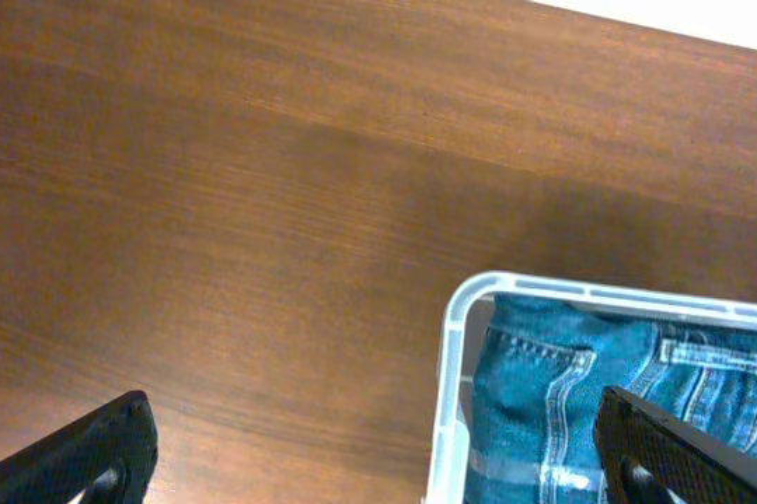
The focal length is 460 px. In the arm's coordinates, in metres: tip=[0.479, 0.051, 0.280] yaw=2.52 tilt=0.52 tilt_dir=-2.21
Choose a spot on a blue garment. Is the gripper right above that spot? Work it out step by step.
Blue garment: pixel (708, 371)
Spot straight below the gripper: (374, 315)
Error right in the picture: about 0.201 m
Error up in the picture: about -0.025 m
Picture right, in the arm's axes = (cos(yaw), sin(yaw)) = (cos(2.52), sin(2.52)) = (-0.813, 0.582)
Picture up, in the arm's axes = (-sin(yaw), cos(yaw)) = (-0.582, -0.813)
Move = error right * picture right + error up * picture up = 0.201 * (-0.813, 0.582) + (-0.025) * (-0.582, -0.813) = (-0.149, 0.137) m
New position = tip + move = (0.479, 0.051) + (-0.149, 0.137) = (0.330, 0.188) m
Length of the move = sqrt((-0.149)^2 + 0.137^2) = 0.202 m
Lined up (within 0.02 m)? 0.202 >= 0.02, so no
